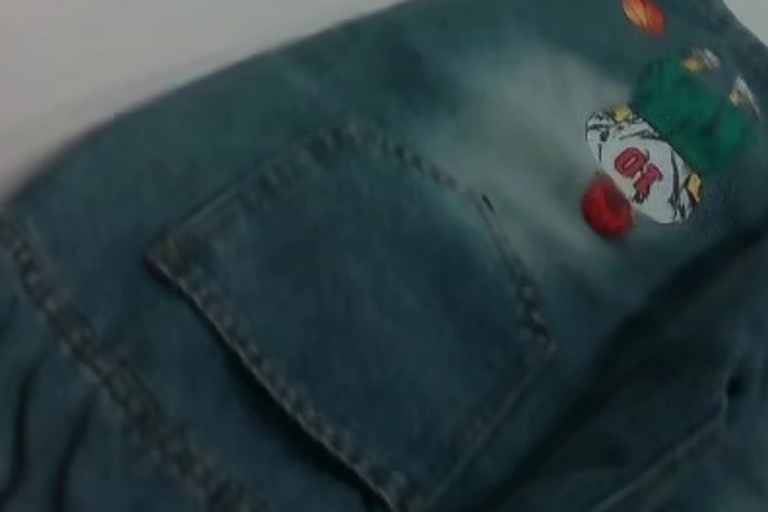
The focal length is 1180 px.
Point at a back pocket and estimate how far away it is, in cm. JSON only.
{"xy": [361, 280], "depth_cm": 40.0}
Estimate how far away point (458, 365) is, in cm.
39.9
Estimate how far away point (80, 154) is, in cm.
37.4
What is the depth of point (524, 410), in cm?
40.4
